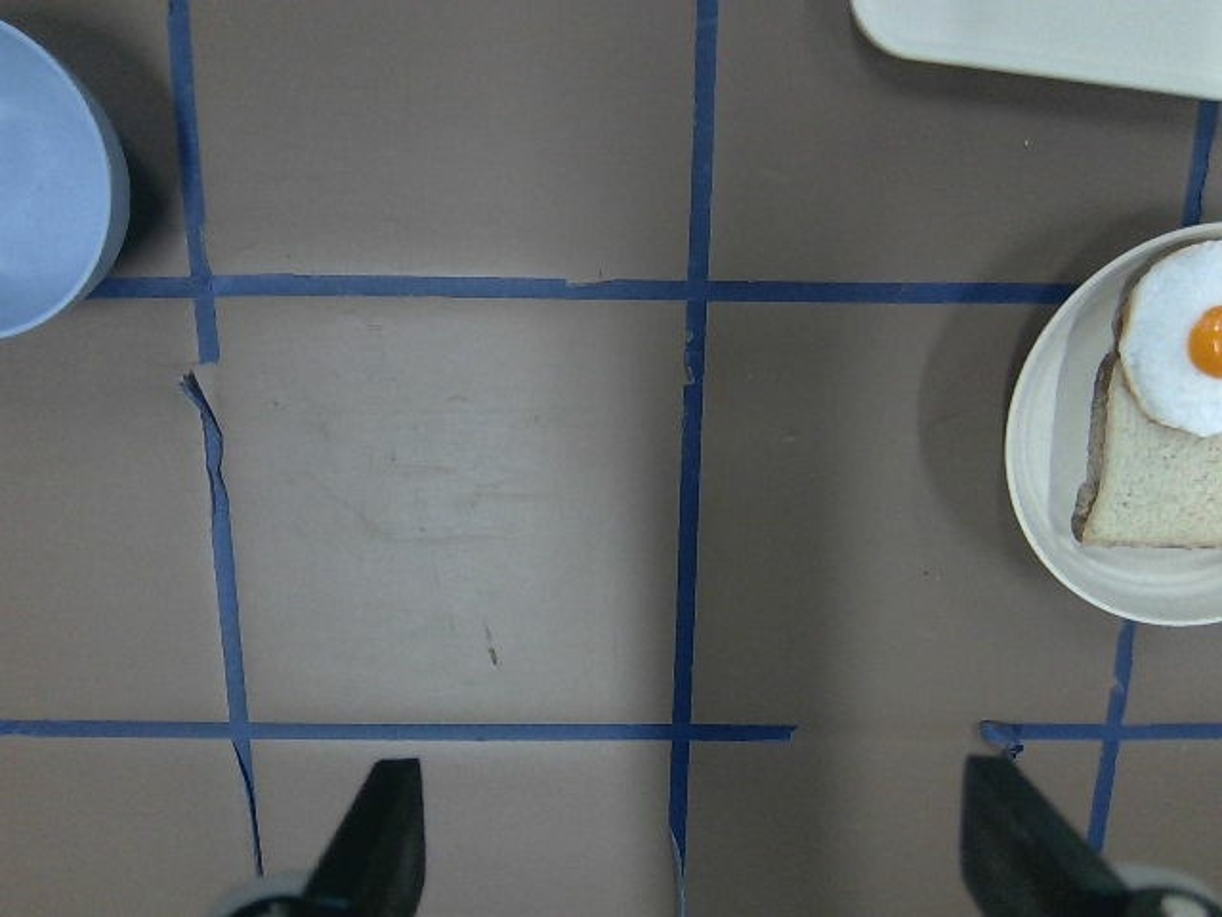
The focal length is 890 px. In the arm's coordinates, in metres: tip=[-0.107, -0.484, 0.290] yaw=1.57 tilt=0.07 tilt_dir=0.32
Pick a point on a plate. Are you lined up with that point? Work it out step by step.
Plate: pixel (1138, 583)
Spot straight below the gripper: (631, 471)
Gap right in the image ≈ 0.262 m
Gap up in the image ≈ -0.064 m
Image right, in the arm's axes = (cos(yaw), sin(yaw)) = (cos(1.57), sin(1.57)) = (0.001, 1.000)
Image up, in the arm's axes = (-sin(yaw), cos(yaw)) = (-1.000, 0.001)
Move = gap right × image right + gap up × image up = 0.262 × (0.001, 1.000) + (-0.064) × (-1.000, 0.001) = (0.064, 0.262) m
Goal = tip + move = (-0.107, -0.484) + (0.064, 0.262) = (-0.043, -0.222) m
Distance to move = √(0.064² + 0.262²) = 0.270 m
Lined up (within 0.02 m)? 0.270 ≥ 0.02, so no
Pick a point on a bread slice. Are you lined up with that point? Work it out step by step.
Bread slice: pixel (1152, 491)
Spot straight below the gripper: (631, 471)
Gap right in the image ≈ 0.259 m
Gap up in the image ≈ -0.013 m
Image right, in the arm's axes = (cos(yaw), sin(yaw)) = (cos(1.57), sin(1.57)) = (0.001, 1.000)
Image up, in the arm's axes = (-sin(yaw), cos(yaw)) = (-1.000, 0.001)
Move = gap right × image right + gap up × image up = 0.259 × (0.001, 1.000) + (-0.013) × (-1.000, 0.001) = (0.013, 0.259) m
Goal = tip + move = (-0.107, -0.484) + (0.013, 0.259) = (-0.094, -0.225) m
Distance to move = √(0.013² + 0.259²) = 0.259 m
Lined up (within 0.02 m)? 0.259 ≥ 0.02, so no
